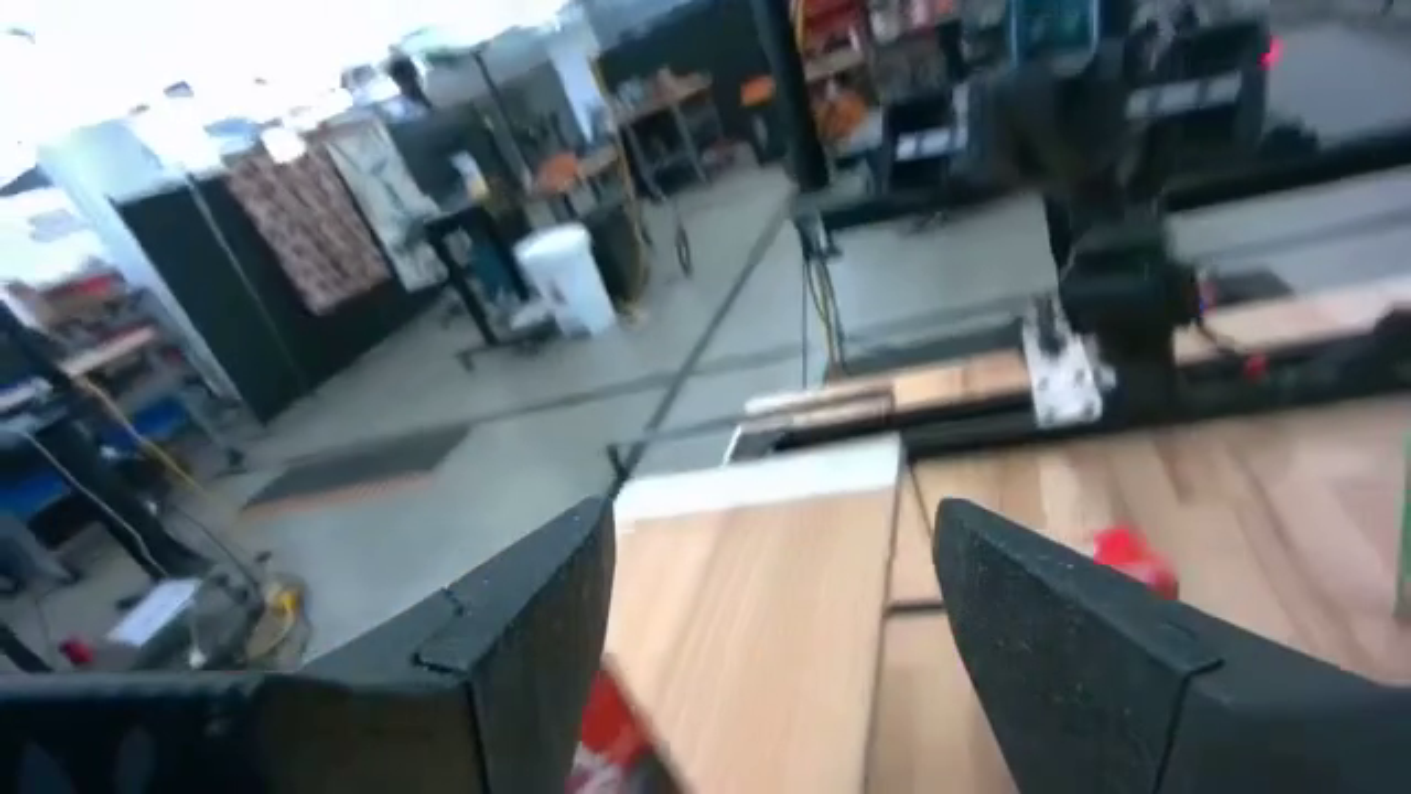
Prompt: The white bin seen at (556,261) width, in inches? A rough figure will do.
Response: 14 inches

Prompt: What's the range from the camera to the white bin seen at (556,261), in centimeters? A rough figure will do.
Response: 402 centimeters

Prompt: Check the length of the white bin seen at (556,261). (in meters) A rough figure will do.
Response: 0.62 meters

